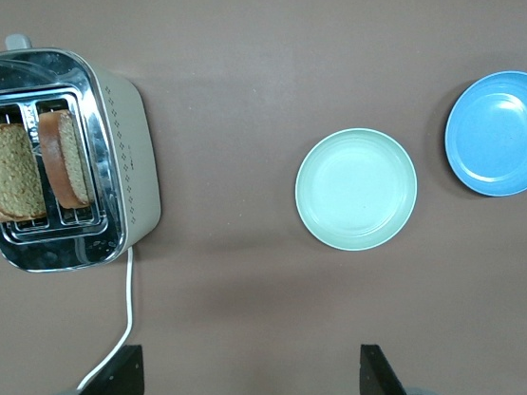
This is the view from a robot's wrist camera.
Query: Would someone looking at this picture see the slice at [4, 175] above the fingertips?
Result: Yes.
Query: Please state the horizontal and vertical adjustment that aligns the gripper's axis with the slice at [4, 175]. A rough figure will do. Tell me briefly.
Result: Move 28 centimetres left and 8 centimetres up.
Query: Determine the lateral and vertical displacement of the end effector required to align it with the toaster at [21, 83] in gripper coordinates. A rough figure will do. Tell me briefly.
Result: Shift 26 centimetres left and 18 centimetres up.
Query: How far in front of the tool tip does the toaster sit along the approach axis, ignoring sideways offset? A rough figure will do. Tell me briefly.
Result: Close to 24 centimetres.
